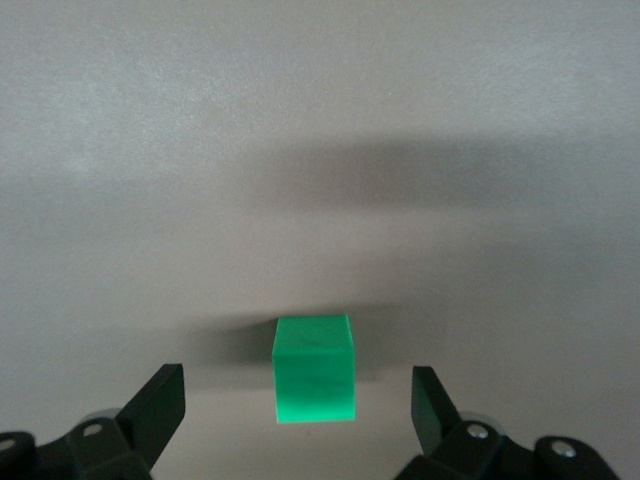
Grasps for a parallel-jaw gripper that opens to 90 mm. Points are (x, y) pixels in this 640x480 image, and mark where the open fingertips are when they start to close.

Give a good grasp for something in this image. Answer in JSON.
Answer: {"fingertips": [[254, 360], [373, 357]]}

